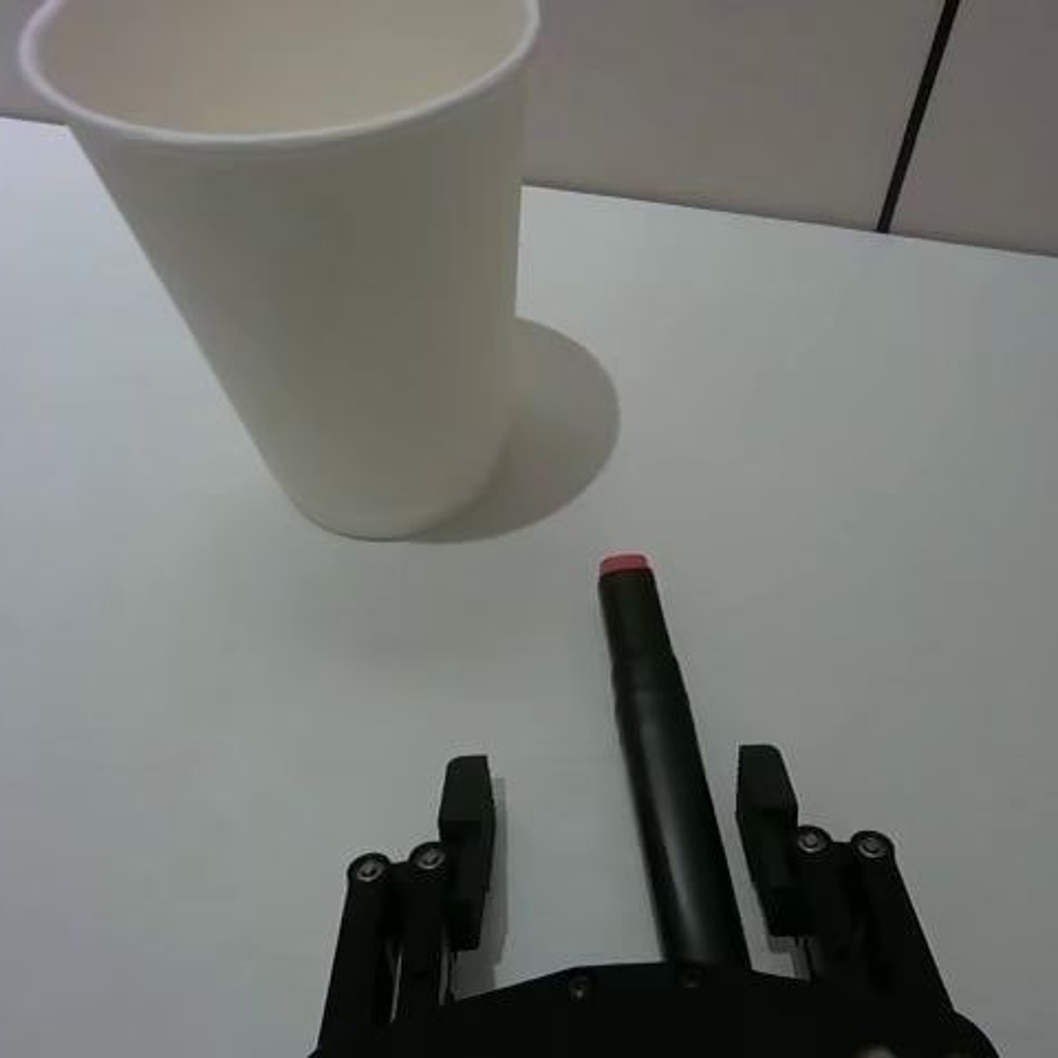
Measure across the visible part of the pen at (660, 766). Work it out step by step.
Physical size ≈ 1.6 cm
Endpoints: (628, 774), (701, 757)
Size in the image = sqrt((701 - 628)^2 + (774 - 757)^2) = 75 px
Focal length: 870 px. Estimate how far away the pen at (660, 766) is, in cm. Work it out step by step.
Distance from the camera = focal length * physical size / size in the image = 870 * 1.6 / 75 = 18.6 cm
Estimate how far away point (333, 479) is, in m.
0.221
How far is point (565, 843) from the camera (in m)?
0.189
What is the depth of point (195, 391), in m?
0.262
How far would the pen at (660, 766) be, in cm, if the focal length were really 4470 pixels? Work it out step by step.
Distance from the camera = focal length * physical size / size in the image = 4470 * 1.6 / 75 = 95.4 cm
